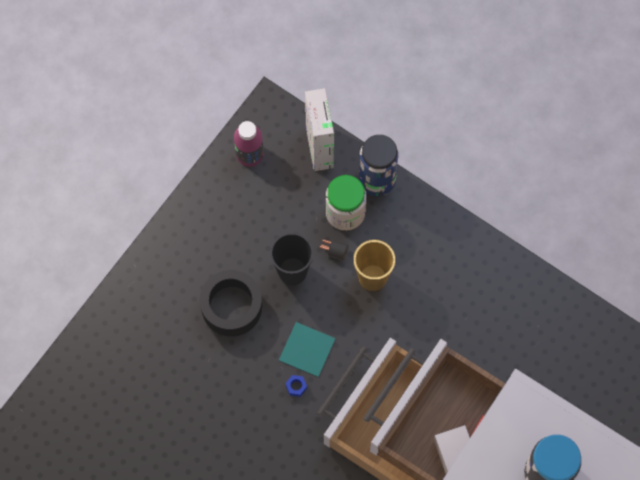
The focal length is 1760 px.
the jar seen at (553, 459) or the box seen at (319, 129) nearer camera - the jar
deeper object, the cup seen at (291, 257) vs the surface at (409, 154) - the surface at (409, 154)
the surface at (353, 211) compared to the surface at (475, 185), nearer - the surface at (353, 211)
the charger seen at (336, 249) distance from viewpoint - 311 cm
point-to-point distance the surface at (103, 169)–the jar seen at (553, 459) - 165 cm
depth reading for the surface at (405, 151) - 397 cm
which farther the surface at (103, 169) or the surface at (396, 164) - the surface at (103, 169)
